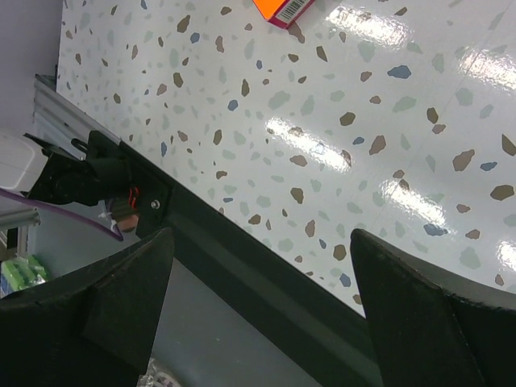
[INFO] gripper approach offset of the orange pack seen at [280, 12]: 235 millimeters
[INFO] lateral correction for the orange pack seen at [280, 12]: right
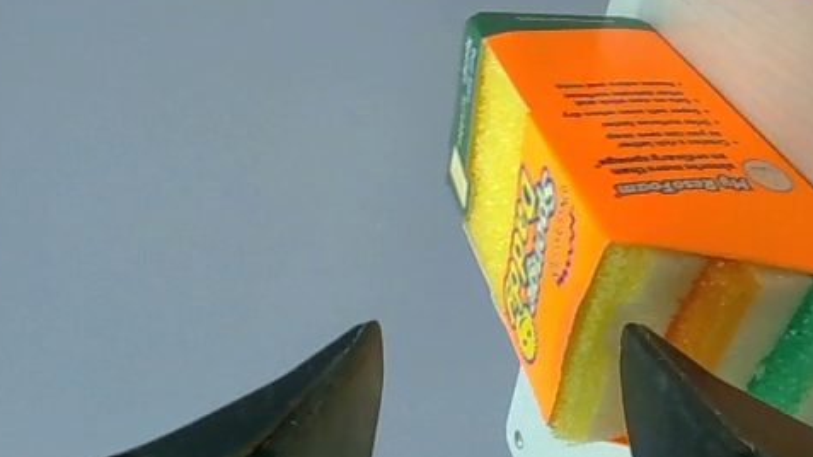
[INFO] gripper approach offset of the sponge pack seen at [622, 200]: 26 millimeters
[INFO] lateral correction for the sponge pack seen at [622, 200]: right
